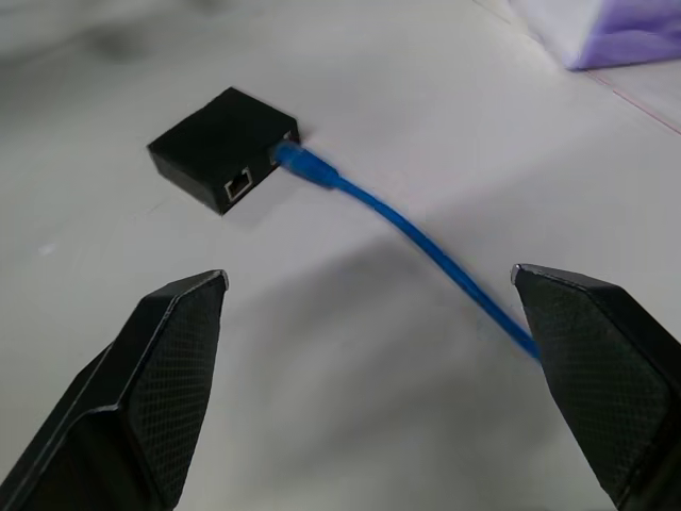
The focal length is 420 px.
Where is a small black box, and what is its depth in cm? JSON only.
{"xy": [214, 154], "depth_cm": 18.2}
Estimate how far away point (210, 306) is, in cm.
8.9
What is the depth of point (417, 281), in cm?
16.1
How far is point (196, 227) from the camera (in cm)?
18.0
